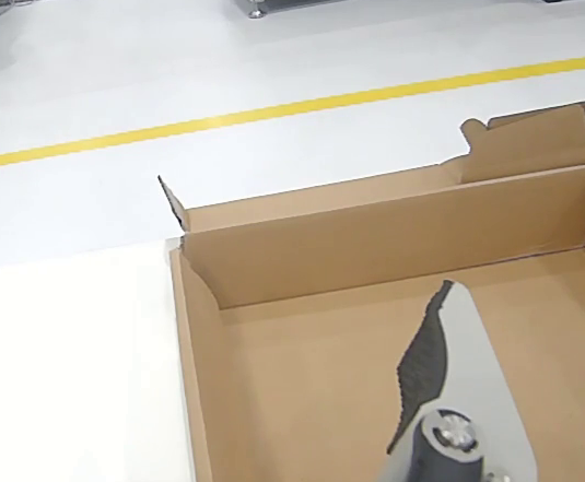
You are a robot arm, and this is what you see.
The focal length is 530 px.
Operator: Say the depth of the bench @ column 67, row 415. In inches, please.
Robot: 13.4 in
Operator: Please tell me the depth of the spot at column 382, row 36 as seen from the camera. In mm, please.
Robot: 2671 mm
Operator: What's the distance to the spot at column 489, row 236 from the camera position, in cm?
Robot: 43.5 cm
